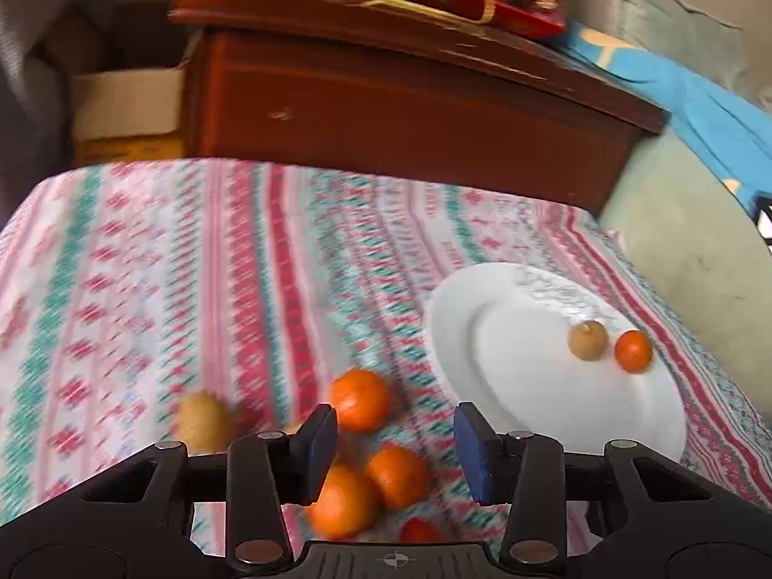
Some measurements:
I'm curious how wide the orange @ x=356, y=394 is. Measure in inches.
~1 inch.

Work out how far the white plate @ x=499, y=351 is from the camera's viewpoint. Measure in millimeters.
~303 millimeters.

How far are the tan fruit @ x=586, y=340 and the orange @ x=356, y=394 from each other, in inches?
~7 inches.

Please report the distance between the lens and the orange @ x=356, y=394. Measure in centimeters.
~22 centimeters.

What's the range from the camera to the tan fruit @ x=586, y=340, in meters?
~0.32 meters.

